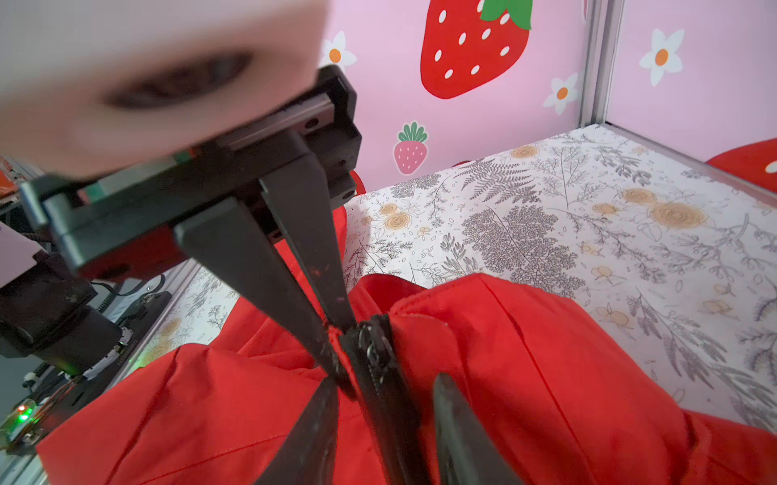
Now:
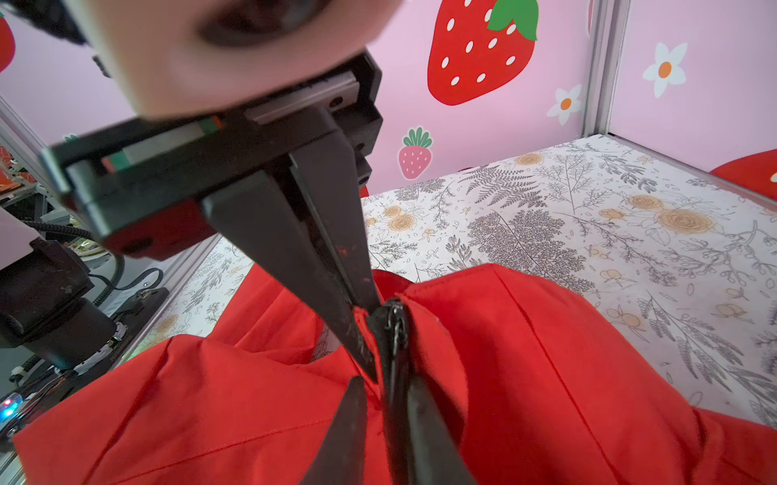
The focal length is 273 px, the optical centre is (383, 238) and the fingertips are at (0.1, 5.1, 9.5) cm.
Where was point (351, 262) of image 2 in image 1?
[324, 282]
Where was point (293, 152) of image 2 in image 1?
[263, 178]
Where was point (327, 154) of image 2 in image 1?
[298, 178]
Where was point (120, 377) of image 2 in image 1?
[133, 386]
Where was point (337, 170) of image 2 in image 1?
[308, 193]
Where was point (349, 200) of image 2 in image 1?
[322, 220]
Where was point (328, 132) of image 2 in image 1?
[299, 156]
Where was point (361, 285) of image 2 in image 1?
[335, 305]
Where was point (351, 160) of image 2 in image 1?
[322, 183]
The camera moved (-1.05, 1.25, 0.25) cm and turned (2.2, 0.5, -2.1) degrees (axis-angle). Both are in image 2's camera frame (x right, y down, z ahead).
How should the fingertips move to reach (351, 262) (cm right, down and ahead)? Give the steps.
Same point in image 1: (324, 282)
Lens distortion: small
Corrected for the turn = (324, 282) rotated by (-2.2, -0.5, 2.1) degrees = (319, 291)
Shift in x = 319 - 351 = -32 px
Pixels from centre = 319 - 383 = -64 px
Depth = (focal length × move right - pixels from centre × move ahead) / shift = (273 × (-1.05) - (-64) × 0.25) / (-32) = (-286.65 - (-16)) / (-32) = -270.65 / (-32) = 8.5 cm
Right of the camera = (x - centre x) × depth / focal length = (351 - 383) × 8.5 / 273 = -1.0 cm
Down from the camera = (y - centre y) × depth / focal length = (262 - 238) × 8.5 / 273 = 0.7 cm
Offset = (right, down, depth) - fingertips = (-1.0, 0.7, 8.5) - (0.1, 5.1, 9.5) = (-1.1, -4.4, -1.0) cm
Between the fingers? no
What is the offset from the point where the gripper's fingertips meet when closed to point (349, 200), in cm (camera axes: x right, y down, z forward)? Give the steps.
Same point in image 1: (322, 220)
Lens distortion: small
Corrected for the turn = (322, 220) rotated by (-2.2, -0.5, 2.1) degrees = (320, 228)
Shift in x = 320 - 349 = -29 px
Pixels from centre = 320 - 383 = -63 px
Depth = (focal length × move right - pixels from centre × move ahead) / shift = (273 × (-1.05) - (-63) × 0.25) / (-29) = (-286.65 - (-15.75)) / (-29) = -270.9 / (-29) = 9.3 cm
Right of the camera = (x - centre x) × depth / focal length = (349 - 383) × 9.3 / 273 = -1.2 cm
Down from the camera = (y - centre y) × depth / focal length = (200 - 238) × 9.3 / 273 = -1.3 cm
Offset = (right, down, depth) - fingertips = (-1.2, -1.3, 9.3) - (0.1, 5.1, 9.5) = (-1.3, -6.4, -0.2) cm
Between the fingers? no
